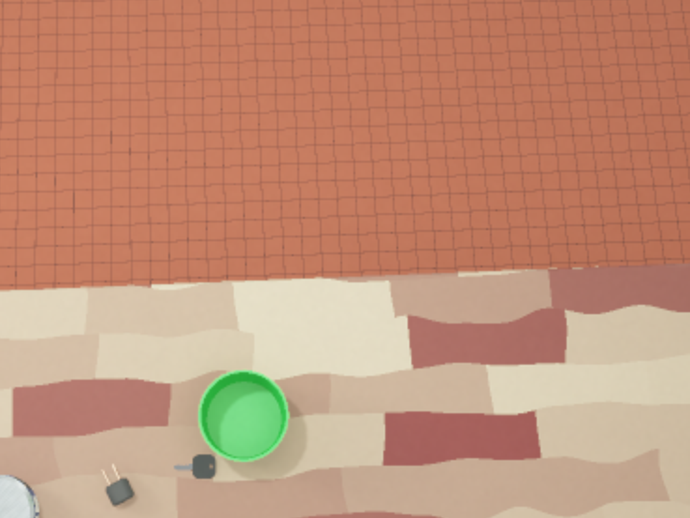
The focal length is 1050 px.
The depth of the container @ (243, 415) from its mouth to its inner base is 7.4 cm.
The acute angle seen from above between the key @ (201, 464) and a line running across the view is 2 deg.
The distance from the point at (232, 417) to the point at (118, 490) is 15.1 cm.
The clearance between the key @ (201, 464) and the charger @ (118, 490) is 5.2 cm.
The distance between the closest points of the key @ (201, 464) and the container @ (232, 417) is 0.8 cm.
